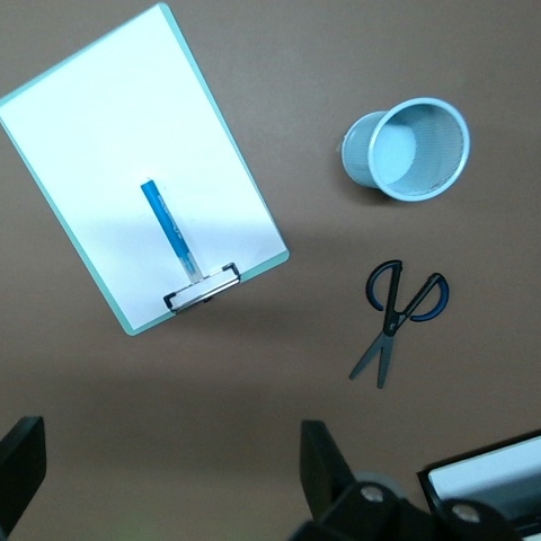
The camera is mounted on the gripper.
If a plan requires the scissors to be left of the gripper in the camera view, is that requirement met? no
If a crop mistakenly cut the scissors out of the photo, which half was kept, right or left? left
